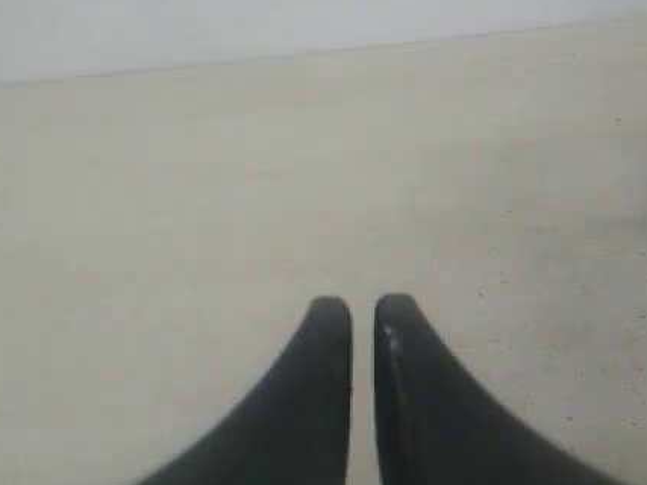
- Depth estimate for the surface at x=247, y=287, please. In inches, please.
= 16.6
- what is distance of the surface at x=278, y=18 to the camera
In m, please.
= 0.674
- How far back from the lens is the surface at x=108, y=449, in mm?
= 347
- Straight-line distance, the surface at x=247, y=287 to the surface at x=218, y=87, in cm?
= 27.0
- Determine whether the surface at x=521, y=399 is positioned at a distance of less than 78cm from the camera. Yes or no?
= Yes
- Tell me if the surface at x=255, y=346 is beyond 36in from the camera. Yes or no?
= No
